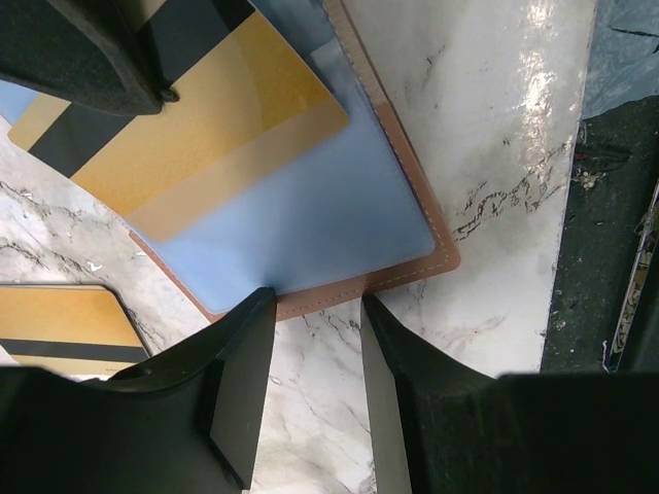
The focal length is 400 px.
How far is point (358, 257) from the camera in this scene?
13.4 cm

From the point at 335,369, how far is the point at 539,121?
0.413ft

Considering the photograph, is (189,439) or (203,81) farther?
(203,81)

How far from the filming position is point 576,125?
10.3 cm

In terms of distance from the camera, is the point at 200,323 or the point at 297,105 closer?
the point at 297,105

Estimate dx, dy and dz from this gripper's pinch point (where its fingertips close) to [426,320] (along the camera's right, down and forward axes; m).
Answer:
(0.042, 0.007, 0.003)

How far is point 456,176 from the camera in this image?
0.117 meters

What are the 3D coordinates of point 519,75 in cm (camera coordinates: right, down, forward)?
(4.6, -4.3, 9.8)

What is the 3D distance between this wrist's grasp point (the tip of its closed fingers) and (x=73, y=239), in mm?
99

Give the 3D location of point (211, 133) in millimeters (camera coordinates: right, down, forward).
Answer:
(-33, -33, 110)

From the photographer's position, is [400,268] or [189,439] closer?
[189,439]

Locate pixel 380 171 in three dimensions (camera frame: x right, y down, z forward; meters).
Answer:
(0.014, -0.023, 0.114)

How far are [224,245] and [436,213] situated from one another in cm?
7.1

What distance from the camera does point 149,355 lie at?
0.194 meters

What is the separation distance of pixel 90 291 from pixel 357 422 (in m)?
0.138

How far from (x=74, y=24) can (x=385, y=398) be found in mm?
90

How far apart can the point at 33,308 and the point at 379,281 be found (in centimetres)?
16.2

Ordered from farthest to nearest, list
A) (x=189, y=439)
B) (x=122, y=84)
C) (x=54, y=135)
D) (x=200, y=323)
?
1. (x=200, y=323)
2. (x=54, y=135)
3. (x=122, y=84)
4. (x=189, y=439)

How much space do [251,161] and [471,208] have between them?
0.067 metres

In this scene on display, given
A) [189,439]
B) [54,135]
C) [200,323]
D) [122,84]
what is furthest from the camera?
[200,323]

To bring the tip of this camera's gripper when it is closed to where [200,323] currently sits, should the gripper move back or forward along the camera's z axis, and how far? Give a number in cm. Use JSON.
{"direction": "forward", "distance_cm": 2.6}

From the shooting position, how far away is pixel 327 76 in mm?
99

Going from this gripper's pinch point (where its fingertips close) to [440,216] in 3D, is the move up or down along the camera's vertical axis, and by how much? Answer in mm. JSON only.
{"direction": "up", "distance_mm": 29}

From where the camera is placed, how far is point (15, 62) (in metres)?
0.079

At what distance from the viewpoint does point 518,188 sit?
116 mm

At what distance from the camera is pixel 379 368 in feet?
0.290

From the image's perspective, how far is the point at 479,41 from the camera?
0.095 meters
